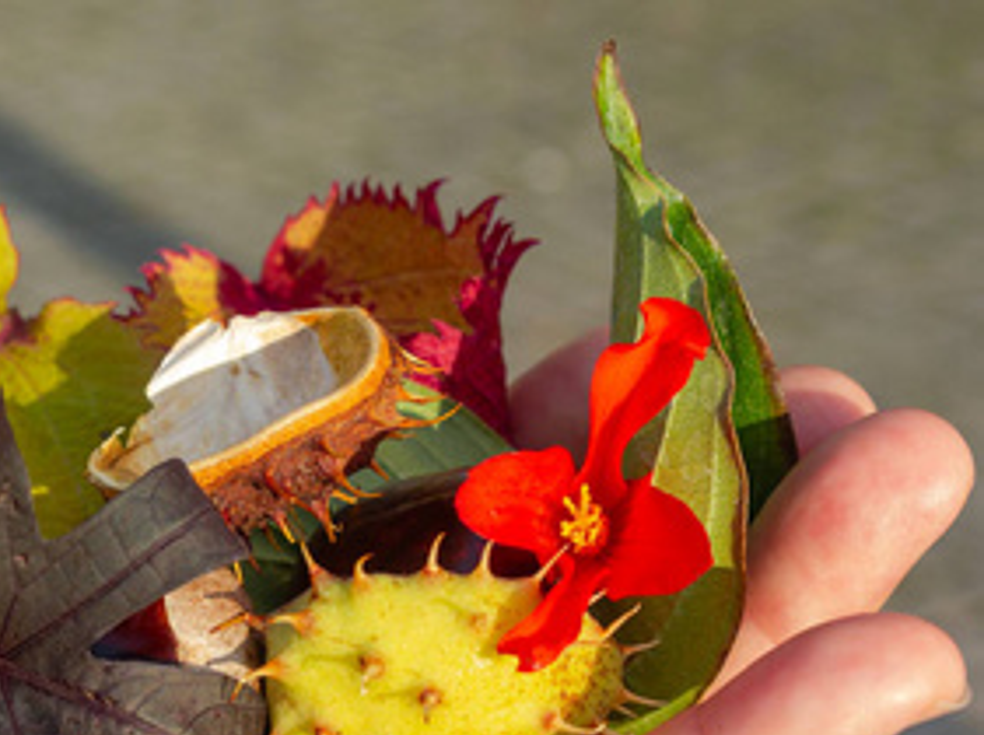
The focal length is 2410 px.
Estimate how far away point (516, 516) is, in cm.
31.5
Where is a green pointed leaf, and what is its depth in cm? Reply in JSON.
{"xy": [695, 281], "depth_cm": 32.2}
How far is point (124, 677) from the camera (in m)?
0.316
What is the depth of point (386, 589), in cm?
31.0
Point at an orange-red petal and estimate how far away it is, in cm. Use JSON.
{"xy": [639, 386], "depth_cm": 31.4}
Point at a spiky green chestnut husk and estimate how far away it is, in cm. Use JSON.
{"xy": [425, 698], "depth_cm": 30.4}
